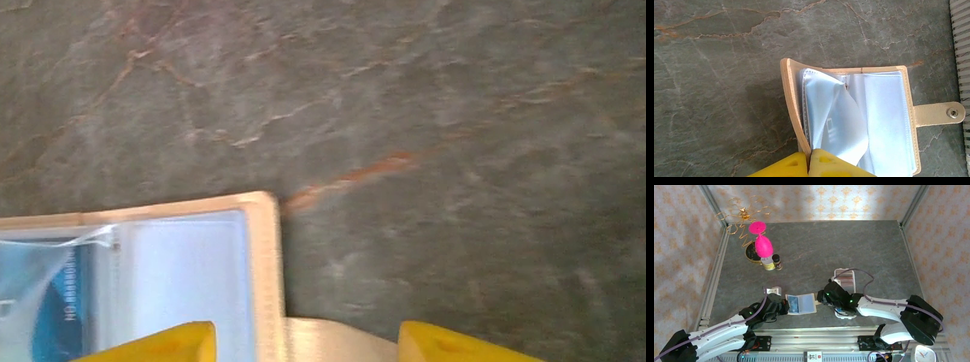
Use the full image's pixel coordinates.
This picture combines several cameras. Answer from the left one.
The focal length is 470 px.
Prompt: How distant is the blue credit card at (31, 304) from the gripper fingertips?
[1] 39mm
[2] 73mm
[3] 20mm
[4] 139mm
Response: 4

